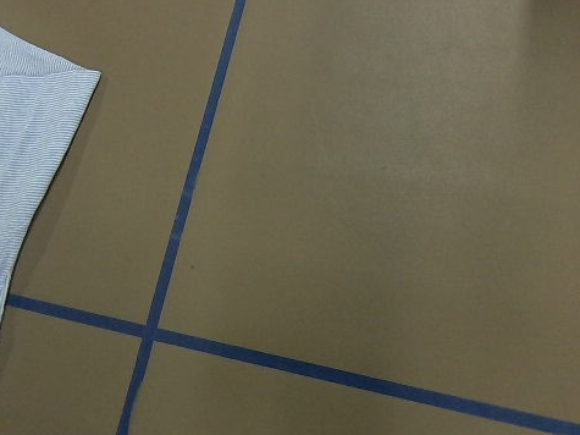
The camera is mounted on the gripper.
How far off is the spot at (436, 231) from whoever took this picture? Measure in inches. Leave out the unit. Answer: 17.3
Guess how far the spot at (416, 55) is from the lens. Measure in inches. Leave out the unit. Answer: 18.7
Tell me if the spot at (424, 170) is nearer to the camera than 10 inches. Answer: No.
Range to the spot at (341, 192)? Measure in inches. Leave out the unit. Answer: 17.9
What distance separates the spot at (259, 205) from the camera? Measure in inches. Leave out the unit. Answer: 18.1
